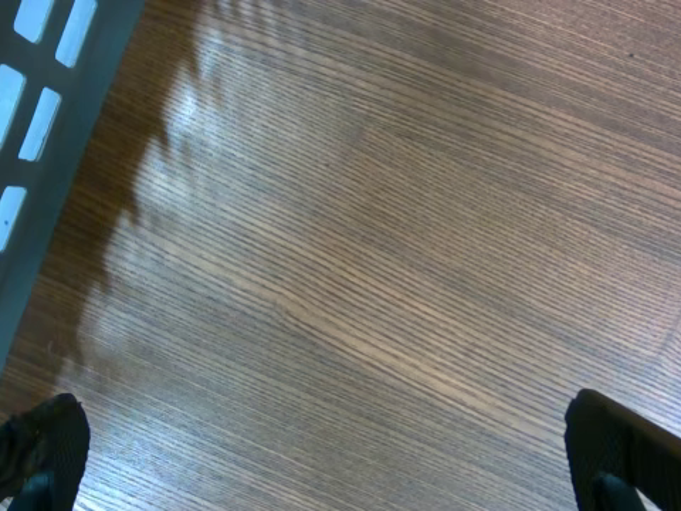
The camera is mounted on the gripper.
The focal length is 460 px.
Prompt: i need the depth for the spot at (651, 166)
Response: 8.1 inches

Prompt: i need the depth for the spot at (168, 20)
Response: 8.3 inches

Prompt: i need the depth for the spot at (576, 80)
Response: 8.1 inches

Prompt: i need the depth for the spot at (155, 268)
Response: 8.4 inches

